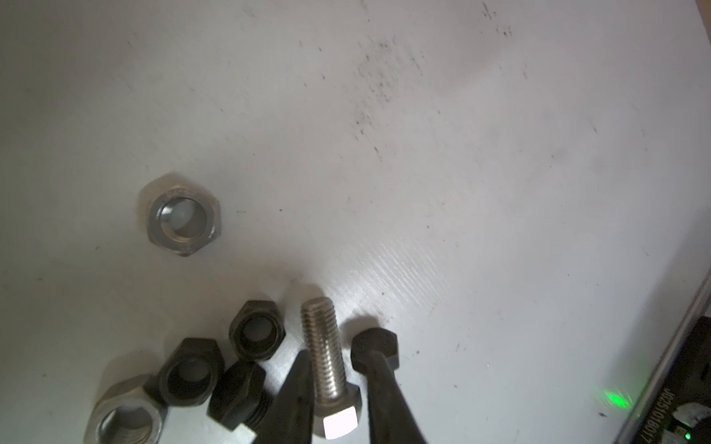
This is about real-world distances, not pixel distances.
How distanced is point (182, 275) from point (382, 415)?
88 millimetres

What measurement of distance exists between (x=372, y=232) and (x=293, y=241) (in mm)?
38

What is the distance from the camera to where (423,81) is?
140mm

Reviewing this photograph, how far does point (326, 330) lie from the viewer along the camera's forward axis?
0.378 ft

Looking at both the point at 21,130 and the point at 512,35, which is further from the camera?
the point at 512,35

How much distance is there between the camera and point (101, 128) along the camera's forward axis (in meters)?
0.094

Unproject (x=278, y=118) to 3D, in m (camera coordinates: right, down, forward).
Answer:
(-0.034, -0.042, 0.115)

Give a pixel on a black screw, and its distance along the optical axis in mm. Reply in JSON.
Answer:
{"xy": [235, 398], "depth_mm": 101}

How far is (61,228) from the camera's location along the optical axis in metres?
0.091

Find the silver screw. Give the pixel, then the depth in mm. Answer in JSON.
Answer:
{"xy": [325, 363], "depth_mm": 115}

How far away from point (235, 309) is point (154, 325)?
0.097ft

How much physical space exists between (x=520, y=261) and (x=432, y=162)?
8.1 centimetres

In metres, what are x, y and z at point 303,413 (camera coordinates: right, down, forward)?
(-0.014, 0.048, 0.074)

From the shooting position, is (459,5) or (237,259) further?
(459,5)

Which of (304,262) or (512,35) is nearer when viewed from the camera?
(304,262)

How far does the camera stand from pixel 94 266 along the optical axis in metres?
0.095

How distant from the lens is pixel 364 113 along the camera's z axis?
129mm

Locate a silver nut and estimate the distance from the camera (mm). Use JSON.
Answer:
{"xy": [182, 215], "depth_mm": 100}

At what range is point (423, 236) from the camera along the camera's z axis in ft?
0.471

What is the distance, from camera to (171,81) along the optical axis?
0.330ft
